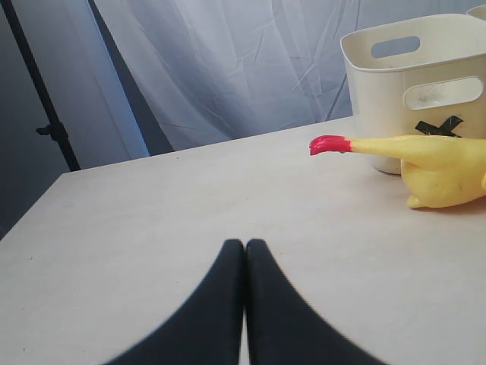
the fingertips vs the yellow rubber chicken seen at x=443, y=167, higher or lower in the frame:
lower
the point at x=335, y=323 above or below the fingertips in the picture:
below
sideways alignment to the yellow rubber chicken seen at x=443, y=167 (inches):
right: 8
